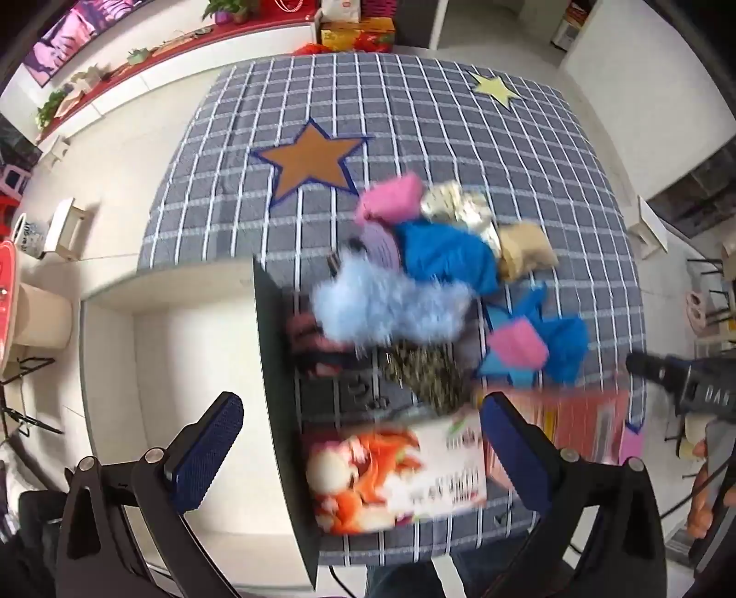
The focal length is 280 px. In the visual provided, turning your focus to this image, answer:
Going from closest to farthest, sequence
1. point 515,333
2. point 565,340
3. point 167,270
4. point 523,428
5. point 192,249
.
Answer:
point 523,428 < point 167,270 < point 515,333 < point 565,340 < point 192,249

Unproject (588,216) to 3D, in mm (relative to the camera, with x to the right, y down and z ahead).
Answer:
(358, -153, 317)

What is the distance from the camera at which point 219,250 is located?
312mm

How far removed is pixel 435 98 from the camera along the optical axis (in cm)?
35.6

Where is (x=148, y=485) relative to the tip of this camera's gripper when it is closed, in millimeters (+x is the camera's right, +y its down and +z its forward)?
(-55, 10, -83)

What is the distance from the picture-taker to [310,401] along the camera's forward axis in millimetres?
287

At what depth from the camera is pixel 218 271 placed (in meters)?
0.212

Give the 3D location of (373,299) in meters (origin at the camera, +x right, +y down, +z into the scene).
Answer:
(0.010, -0.012, 0.241)

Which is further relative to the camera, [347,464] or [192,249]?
[192,249]

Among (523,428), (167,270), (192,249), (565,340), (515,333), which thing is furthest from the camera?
(192,249)

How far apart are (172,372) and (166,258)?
150 millimetres

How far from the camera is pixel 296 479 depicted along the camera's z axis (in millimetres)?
215

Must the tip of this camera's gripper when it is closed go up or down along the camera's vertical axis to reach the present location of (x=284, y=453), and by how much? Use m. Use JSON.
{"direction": "down", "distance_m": 0.079}

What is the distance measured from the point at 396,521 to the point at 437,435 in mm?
93

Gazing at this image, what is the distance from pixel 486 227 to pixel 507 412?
0.256 m

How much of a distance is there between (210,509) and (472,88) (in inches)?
30.39

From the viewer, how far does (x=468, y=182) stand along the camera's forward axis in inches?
12.88

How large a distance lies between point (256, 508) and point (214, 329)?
0.722ft

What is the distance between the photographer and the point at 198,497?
0.063 metres

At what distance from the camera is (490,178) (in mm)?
328

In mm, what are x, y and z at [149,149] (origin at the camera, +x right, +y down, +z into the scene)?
(-1153, -894, 1021)

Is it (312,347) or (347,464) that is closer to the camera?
(347,464)

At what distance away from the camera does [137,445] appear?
22.7 cm

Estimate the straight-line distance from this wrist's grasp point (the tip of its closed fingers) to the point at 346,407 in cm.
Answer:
16.9

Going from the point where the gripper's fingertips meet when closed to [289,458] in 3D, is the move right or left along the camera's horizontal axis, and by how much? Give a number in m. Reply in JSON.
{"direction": "left", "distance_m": 0.060}

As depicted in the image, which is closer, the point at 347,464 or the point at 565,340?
the point at 347,464

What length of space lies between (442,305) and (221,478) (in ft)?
1.030
